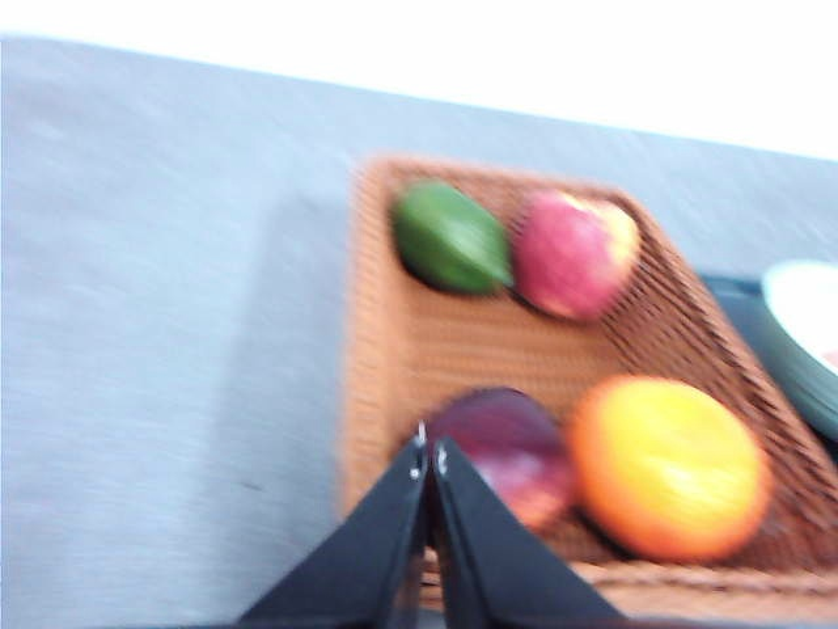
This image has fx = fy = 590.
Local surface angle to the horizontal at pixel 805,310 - 60°
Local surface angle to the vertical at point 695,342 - 23°
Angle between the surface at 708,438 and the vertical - 86°
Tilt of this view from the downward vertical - 52°
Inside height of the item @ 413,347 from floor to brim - 6 centimetres
